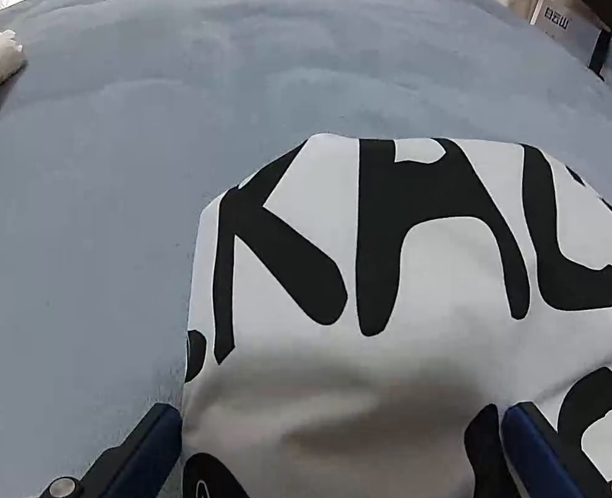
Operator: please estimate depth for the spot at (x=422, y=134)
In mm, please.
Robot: approximately 225 millimetres
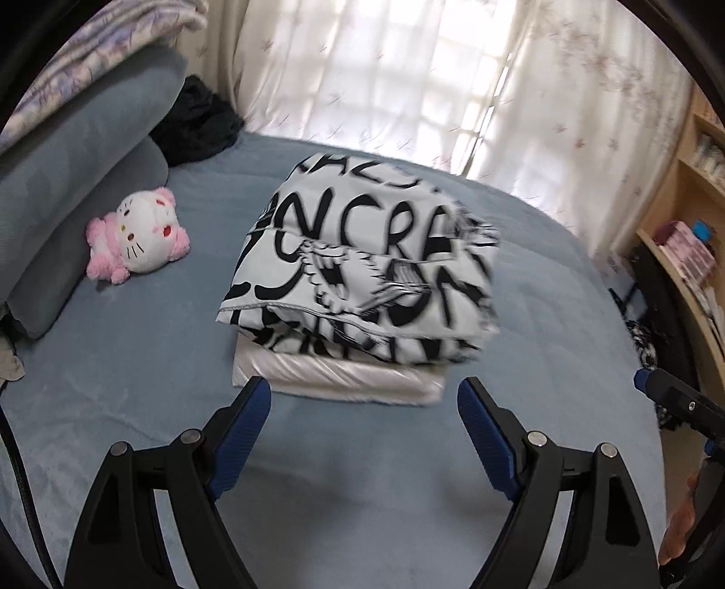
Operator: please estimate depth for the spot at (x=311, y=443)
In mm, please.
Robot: approximately 319 millimetres
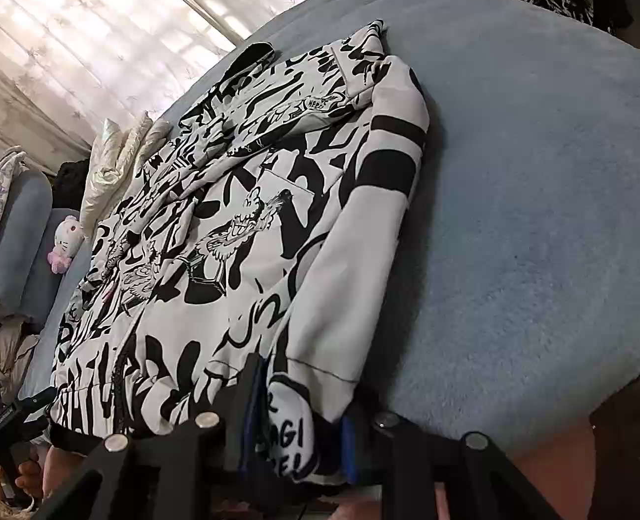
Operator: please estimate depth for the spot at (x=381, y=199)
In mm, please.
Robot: approximately 114 millimetres
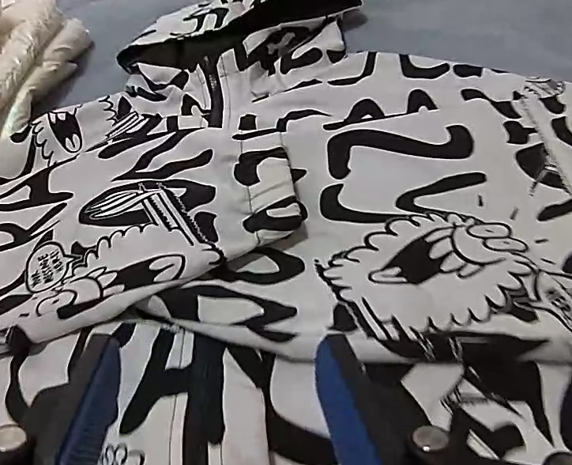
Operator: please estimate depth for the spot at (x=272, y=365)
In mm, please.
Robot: approximately 253 millimetres
